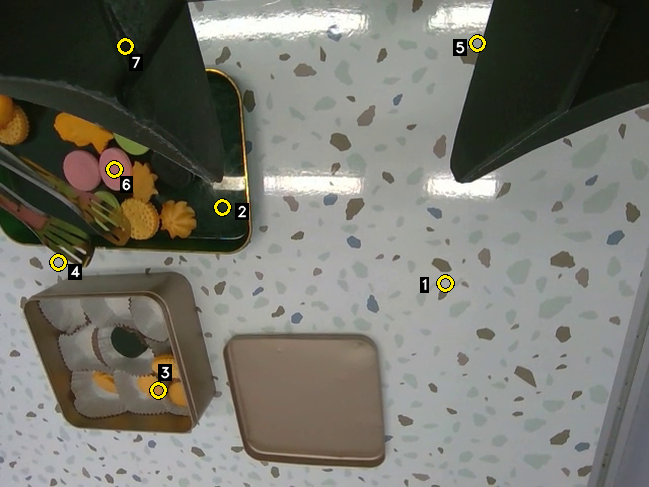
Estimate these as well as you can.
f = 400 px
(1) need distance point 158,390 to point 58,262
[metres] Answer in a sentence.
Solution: The vector from point 158,390 to point 58,262 has a length of 0.204 metres.
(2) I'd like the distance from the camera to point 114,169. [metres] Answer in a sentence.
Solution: Seen from the camera, point 114,169 lies at a depth of 0.413 metres.
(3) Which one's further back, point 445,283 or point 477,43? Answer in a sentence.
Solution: From the camera's viewpoint, the farther of point 445,283 and point 477,43 is point 445,283.
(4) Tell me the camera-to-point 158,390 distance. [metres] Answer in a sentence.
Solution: Measured from the camera, point 158,390 is 0.500 metres away.
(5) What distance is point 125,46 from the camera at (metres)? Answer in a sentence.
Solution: Point 125,46 appears at a camera distance of 0.075 metres.
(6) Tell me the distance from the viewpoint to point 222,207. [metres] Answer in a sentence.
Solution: Measured from the camera, point 222,207 is 0.423 metres away.
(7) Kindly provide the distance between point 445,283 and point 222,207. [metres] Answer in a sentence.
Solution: A straight line from point 445,283 to point 222,207 would be 0.247 metres long.
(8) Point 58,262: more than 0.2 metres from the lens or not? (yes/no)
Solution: yes
